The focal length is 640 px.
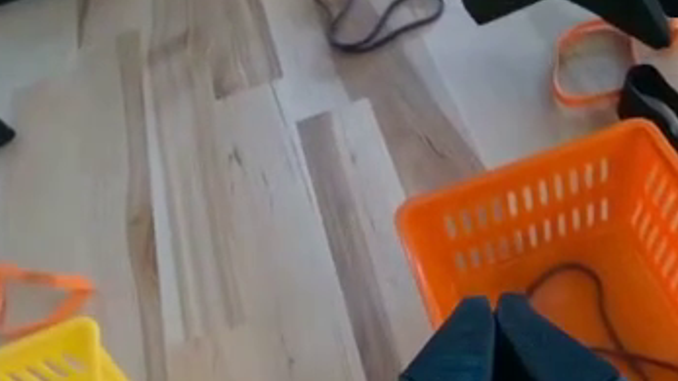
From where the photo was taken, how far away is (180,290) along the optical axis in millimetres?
328

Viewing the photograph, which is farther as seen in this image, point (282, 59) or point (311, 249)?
point (282, 59)

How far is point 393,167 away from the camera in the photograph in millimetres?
337

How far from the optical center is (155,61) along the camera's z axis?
17.29 inches

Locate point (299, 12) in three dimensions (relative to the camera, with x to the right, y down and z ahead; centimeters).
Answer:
(-2.4, -11.7, 43.3)

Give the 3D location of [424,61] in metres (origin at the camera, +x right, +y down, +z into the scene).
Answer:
(0.052, -0.076, 0.377)

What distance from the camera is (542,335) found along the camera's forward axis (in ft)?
0.268

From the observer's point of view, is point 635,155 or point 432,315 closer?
point 432,315

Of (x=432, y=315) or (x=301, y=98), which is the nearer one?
(x=432, y=315)

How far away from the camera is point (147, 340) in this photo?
0.316 metres

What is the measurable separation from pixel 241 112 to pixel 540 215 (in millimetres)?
199

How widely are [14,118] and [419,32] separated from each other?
26.3 centimetres

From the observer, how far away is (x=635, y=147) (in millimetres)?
248

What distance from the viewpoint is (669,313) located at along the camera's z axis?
249 millimetres

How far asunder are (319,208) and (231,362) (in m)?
0.088

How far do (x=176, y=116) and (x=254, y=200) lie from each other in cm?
9.0

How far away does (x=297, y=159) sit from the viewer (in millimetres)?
359
